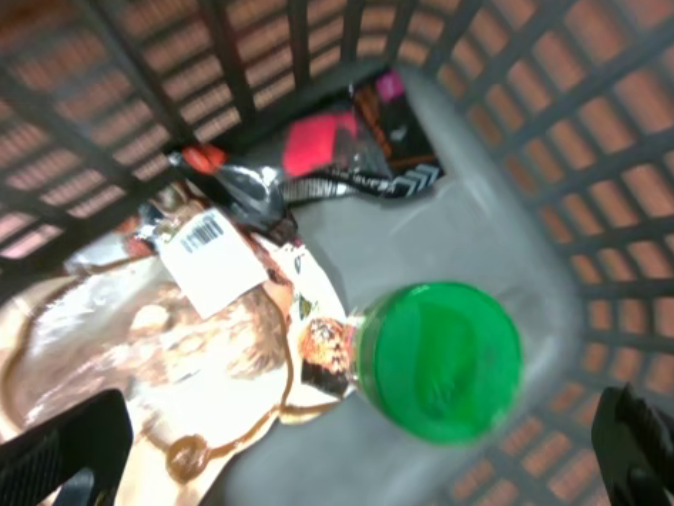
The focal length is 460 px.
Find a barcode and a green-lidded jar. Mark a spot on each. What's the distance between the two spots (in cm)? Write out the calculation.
Barcode: at (207, 233), depth: about 23.9 cm
Green-lidded jar: at (438, 348), depth: about 18.5 cm
Gap across the image: about 12.1 cm
Depth gap = 23.9 - 18.5 = 5.4 cm
Distance = sqrt(gap across the image^2 + depth gap^2) = sqrt(12.1^2 + 5.4^2) = 13.3 cm
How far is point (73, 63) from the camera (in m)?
0.15
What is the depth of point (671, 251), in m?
0.21
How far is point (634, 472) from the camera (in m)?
0.08
